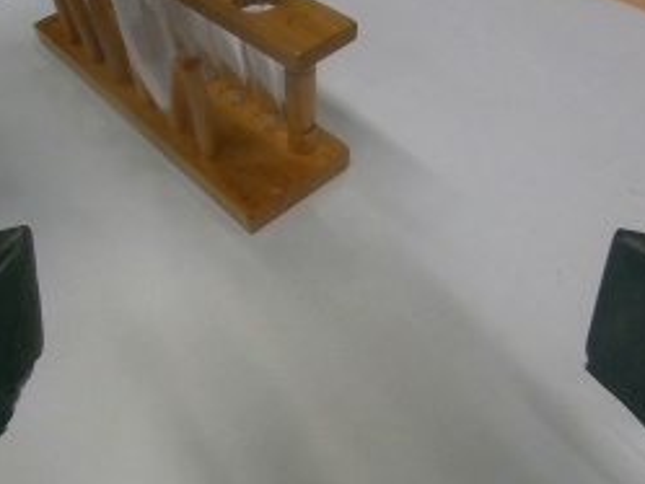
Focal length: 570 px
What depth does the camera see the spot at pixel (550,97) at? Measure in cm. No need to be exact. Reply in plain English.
Seen from the camera, the spot at pixel (550,97) lies at a depth of 34 centimetres.
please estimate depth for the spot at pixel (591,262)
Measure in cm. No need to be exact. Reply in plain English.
The spot at pixel (591,262) is at a depth of 27 centimetres.
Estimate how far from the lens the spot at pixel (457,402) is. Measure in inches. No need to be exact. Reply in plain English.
Looking through the camera, the spot at pixel (457,402) is about 9 inches away.
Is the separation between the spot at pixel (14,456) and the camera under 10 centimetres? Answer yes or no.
no
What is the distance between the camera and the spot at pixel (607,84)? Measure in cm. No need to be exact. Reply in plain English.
The spot at pixel (607,84) has a depth from the camera of 34 centimetres.
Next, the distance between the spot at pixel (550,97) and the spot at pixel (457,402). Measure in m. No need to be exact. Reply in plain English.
Going straight from the spot at pixel (550,97) to the spot at pixel (457,402) covers 0.20 metres.
